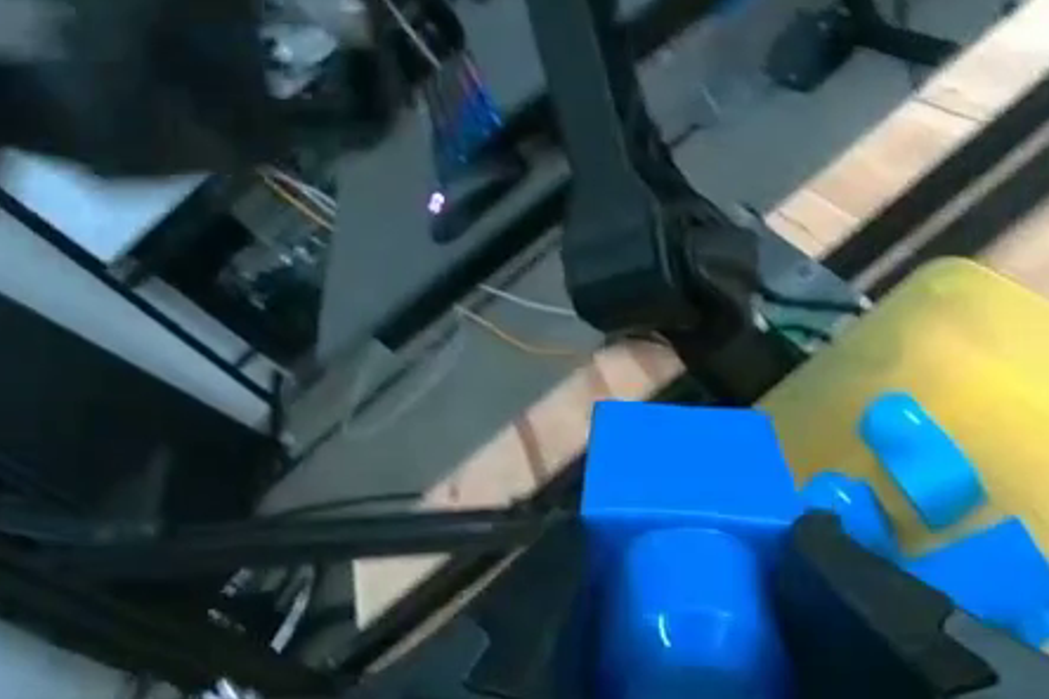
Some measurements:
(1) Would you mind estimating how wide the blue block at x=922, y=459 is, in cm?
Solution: 3 cm
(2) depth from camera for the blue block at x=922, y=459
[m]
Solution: 0.36 m
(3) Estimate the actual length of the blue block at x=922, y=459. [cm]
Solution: 7 cm
